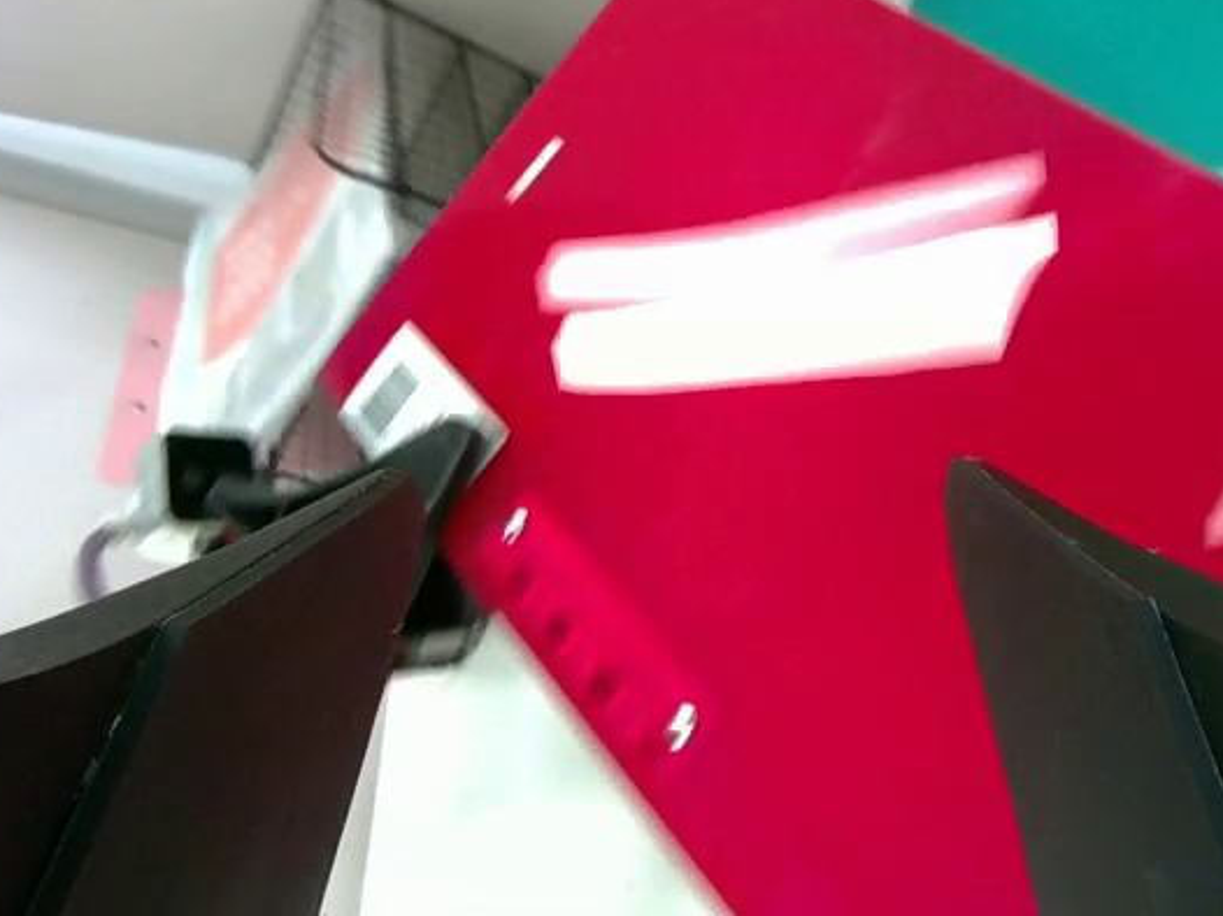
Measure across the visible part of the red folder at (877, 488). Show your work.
Actual size ≈ 22.5 cm
Edge pixels: (639, 789), (1150, 144)
Size in pixels = √((1150 − 639)² + (789 − 144)²) = 823 px
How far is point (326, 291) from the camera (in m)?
0.500
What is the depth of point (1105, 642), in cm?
8.9
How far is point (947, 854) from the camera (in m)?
0.220
